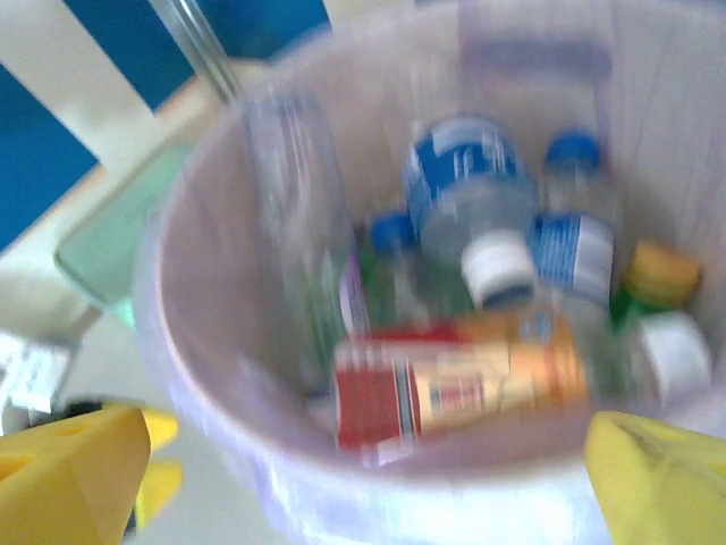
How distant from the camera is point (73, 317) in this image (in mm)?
687

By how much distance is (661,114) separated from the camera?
0.221 metres

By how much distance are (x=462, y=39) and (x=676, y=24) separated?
0.339ft

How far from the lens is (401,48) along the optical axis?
26.7 centimetres

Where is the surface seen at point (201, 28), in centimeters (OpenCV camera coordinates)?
(-24.0, -36.7, 66.5)

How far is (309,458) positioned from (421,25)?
0.235 metres

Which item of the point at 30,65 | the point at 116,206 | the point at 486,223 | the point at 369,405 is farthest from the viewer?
the point at 116,206

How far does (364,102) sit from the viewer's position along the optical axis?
30.0cm

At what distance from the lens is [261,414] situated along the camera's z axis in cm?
15.9

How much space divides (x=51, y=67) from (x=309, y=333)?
573 millimetres

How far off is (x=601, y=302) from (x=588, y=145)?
107 millimetres

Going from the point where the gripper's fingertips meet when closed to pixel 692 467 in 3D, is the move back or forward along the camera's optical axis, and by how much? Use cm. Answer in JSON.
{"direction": "back", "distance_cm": 2.7}

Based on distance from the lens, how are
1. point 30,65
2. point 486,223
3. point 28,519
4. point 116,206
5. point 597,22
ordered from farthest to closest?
point 116,206 → point 30,65 → point 597,22 → point 486,223 → point 28,519

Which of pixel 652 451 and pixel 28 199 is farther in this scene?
pixel 28 199

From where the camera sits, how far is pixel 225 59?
708mm

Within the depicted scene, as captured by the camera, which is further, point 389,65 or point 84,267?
point 84,267

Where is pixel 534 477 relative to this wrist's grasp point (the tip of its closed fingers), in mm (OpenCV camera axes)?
(45, 21, 24)

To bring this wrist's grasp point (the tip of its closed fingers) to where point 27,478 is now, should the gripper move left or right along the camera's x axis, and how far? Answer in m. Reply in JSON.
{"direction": "left", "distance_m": 0.049}

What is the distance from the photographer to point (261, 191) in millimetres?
242

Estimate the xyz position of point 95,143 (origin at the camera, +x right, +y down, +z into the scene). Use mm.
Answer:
(-378, -184, 631)

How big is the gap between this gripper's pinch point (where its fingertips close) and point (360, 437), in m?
0.070

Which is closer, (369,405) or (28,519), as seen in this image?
(28,519)

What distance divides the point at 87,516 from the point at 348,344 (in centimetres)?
11.7

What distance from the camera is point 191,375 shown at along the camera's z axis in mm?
157

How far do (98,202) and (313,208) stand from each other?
0.565m

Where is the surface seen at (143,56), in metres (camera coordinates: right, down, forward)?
(-0.316, -0.314, 0.641)

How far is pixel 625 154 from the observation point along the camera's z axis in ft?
0.833
